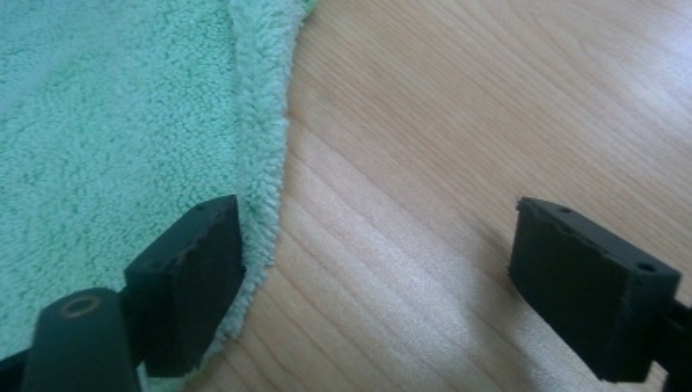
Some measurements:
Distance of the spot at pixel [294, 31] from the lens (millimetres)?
Roughly 114 mm

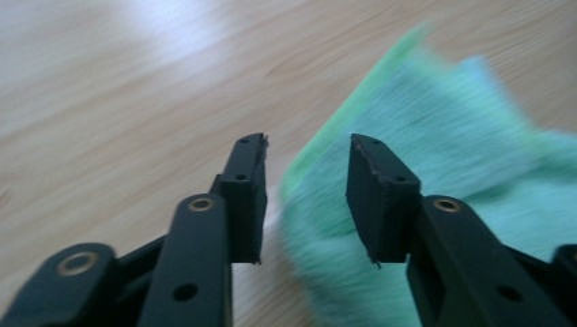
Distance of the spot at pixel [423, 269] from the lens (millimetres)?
Roughly 74 mm

